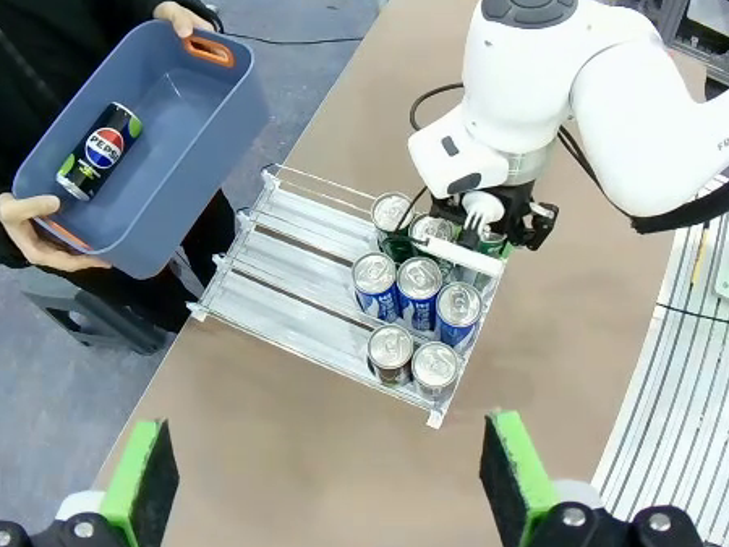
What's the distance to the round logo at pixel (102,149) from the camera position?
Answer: Depth: 61.5 cm.
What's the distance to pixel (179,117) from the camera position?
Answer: Depth: 68.5 cm.
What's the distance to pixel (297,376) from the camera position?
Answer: Depth: 77.0 cm.
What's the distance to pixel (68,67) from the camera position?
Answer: Depth: 64.5 cm.
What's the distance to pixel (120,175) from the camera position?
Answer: Depth: 65.7 cm.
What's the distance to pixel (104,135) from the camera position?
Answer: Depth: 61.8 cm.
